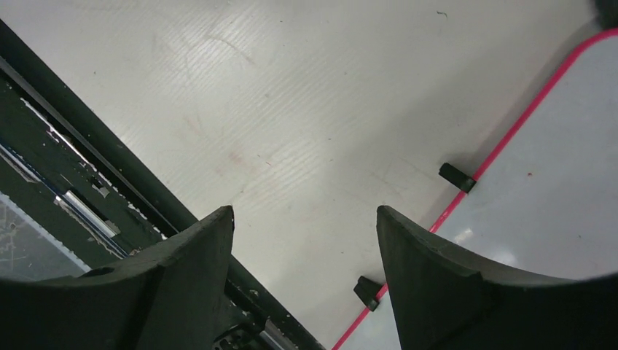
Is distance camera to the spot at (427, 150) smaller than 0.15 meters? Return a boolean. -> False
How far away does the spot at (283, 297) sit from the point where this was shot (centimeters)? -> 38.0 centimeters
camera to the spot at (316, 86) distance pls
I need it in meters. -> 0.280 meters
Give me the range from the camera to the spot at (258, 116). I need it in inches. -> 11.7 inches
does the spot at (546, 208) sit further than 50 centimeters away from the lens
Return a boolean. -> False
